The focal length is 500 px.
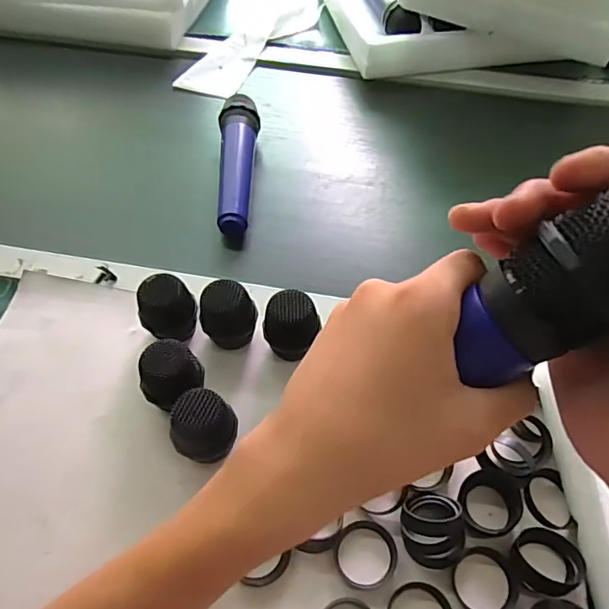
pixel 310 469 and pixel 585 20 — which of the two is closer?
pixel 310 469

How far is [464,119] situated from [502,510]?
0.64 meters

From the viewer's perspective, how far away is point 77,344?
442mm

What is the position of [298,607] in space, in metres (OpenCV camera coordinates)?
(-0.004, 0.204, 0.322)

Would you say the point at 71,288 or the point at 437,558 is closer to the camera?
the point at 437,558

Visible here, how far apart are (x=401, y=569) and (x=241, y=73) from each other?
2.203 feet

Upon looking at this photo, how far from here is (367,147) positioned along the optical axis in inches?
24.80

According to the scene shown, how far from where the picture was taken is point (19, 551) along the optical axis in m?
0.35

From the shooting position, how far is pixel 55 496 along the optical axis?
37.0 centimetres

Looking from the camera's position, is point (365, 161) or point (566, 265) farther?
point (365, 161)

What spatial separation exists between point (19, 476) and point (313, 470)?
0.31m

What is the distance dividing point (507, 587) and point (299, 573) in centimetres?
14.6

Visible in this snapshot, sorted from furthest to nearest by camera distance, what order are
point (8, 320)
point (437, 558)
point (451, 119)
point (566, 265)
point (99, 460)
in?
point (451, 119) → point (8, 320) → point (99, 460) → point (437, 558) → point (566, 265)

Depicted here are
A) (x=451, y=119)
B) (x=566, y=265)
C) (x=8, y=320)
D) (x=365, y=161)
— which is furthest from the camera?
(x=451, y=119)

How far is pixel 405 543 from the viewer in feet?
1.11

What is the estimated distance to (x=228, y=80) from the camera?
2.398ft

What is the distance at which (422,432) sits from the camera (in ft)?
0.58

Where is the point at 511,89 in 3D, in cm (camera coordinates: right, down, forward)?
(30.3, -31.3, 74.6)

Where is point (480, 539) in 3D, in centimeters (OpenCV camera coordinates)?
(12.7, 16.9, 34.3)

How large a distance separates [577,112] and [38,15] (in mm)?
811

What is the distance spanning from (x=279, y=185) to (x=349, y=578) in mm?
434

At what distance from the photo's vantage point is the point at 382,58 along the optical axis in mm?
696

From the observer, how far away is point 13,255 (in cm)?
51.0
